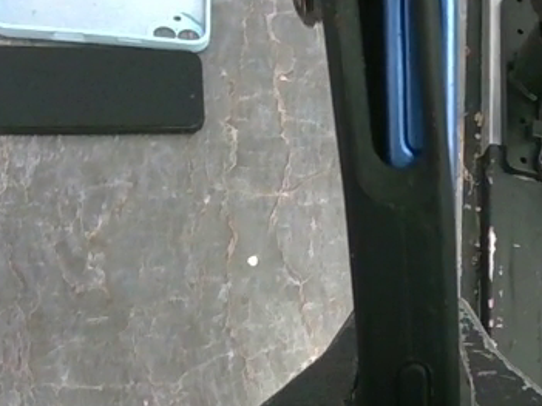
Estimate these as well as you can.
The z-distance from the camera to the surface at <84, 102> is fifty-one centimetres.
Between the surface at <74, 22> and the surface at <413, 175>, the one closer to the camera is the surface at <413, 175>.
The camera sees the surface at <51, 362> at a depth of forty-three centimetres.
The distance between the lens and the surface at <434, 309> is seven centimetres.
